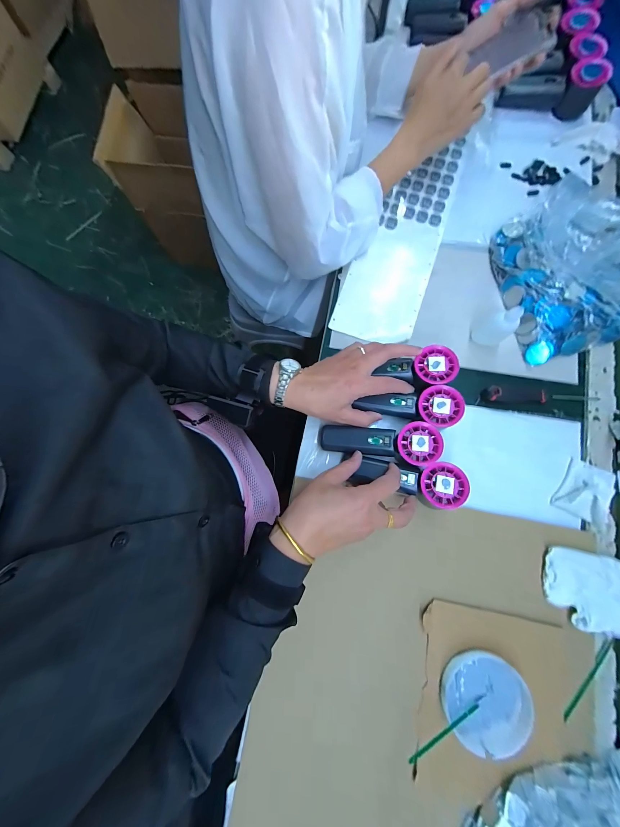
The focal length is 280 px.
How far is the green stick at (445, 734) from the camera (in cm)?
32.4
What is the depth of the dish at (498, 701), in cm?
33.8
